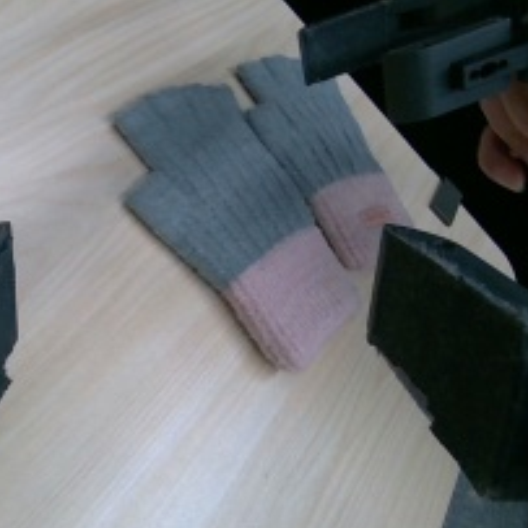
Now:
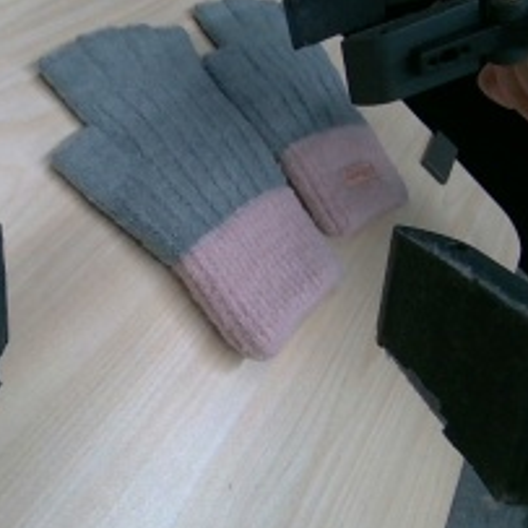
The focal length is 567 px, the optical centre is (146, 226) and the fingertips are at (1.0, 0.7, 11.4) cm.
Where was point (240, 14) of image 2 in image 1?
[276, 72]
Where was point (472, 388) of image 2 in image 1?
[457, 385]
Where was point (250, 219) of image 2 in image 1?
[286, 254]
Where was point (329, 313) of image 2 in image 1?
[348, 335]
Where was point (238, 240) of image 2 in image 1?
[276, 271]
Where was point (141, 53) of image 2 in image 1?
[196, 108]
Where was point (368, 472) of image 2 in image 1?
[379, 471]
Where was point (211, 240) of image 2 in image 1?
[255, 270]
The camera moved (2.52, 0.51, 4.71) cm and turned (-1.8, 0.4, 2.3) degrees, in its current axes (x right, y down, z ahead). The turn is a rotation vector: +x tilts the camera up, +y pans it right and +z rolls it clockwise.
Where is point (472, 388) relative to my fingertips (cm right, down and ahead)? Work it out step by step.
Same point in image 1: (457, 385)
Lens distortion: small
Corrected for the turn = (457, 385) rotated by (1.8, -0.4, -2.3) degrees = (455, 353)
Parallax in y = 353 - 388 = -35 px
Pixels from centre = 353 - 226 = 127 px
Depth = (focal length × move down - pixels from centre × move ahead) / parallax = (567 × 0.51 - 127 × 4.71) / (-35) = (289.17 - 598.17) / (-35) = -309 / (-35) = 8.8 cm
Right of the camera = (x - centre x) × depth / focal length = (472 - 146) × 8.8 / 567 = 5.1 cm
Down from the camera = (y - centre y) × depth / focal length = (388 - 226) × 8.8 / 567 = 2.5 cm
From the fingertips = (right, down, depth) - fingertips = (5.1, 2.5, 8.8) - (1.0, 0.7, 11.4) = (4.1, 1.8, -2.6) cm
Would closing now pinch that exact spot? maybe
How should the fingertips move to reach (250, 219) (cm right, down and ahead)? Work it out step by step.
Same point in image 1: (286, 254)
Lens distortion: small
Corrected for the turn = (286, 254) rotated by (1.8, -0.4, -2.3) degrees = (282, 231)
Parallax in x = 282 - 250 = 32 px
Pixels from centre = 282 - 146 = 136 px
Depth = (focal length × move right - pixels from centre × move ahead) / parallax = (567 × 2.52 - 136 × 4.71) / 32 = (1428.84 - 640.56) / 32 = 788.28 / 32 = 24.6 cm
Right of the camera = (x - centre x) × depth / focal length = (250 - 146) × 24.6 / 567 = 4.5 cm
Down from the camera = (y - centre y) × depth / focal length = (219 - 226) × 24.6 / 567 = -0.3 cm
From the fingertips = (right, down, depth) - fingertips = (4.5, -0.3, 24.6) - (1.0, 0.7, 11.4) = (3.5, -1.0, 13.2) cm
Would closing now pinch that exact spot? no
